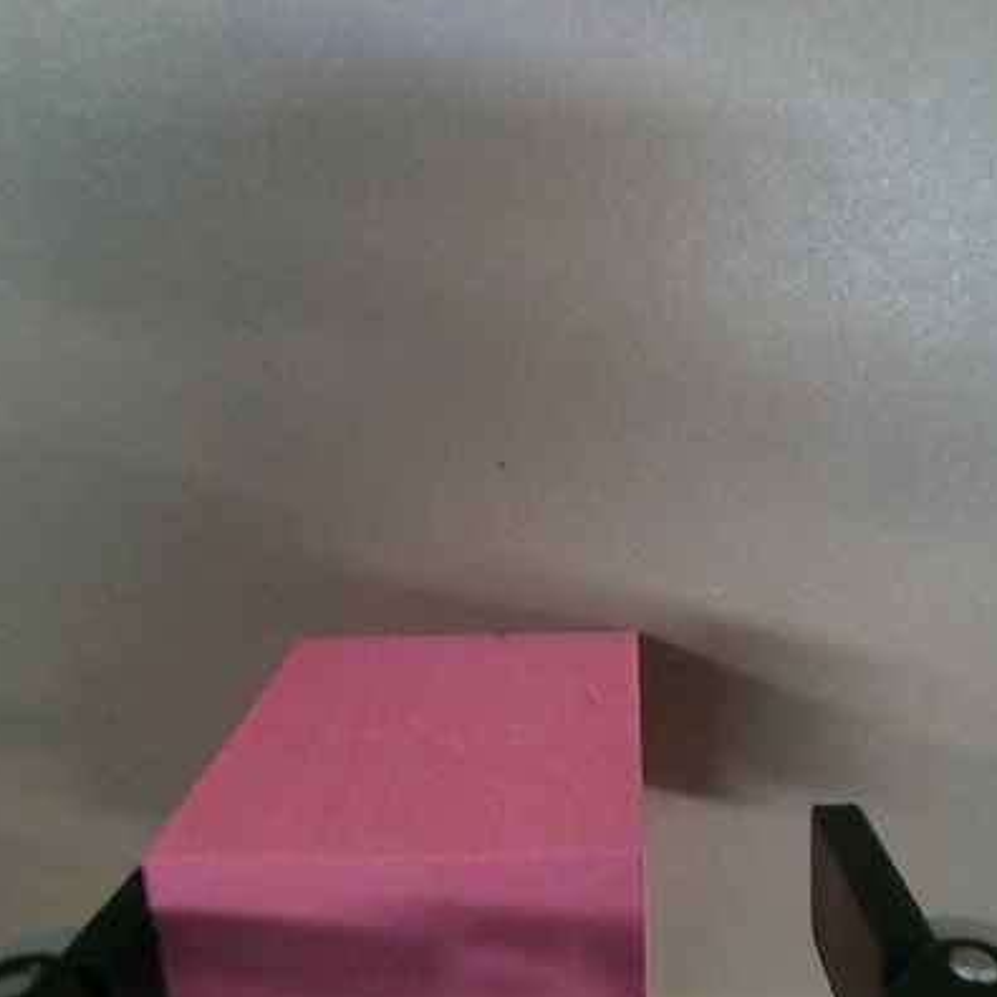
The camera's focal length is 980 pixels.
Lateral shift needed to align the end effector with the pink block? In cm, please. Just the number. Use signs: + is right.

-1.2

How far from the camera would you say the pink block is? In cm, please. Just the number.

11.3

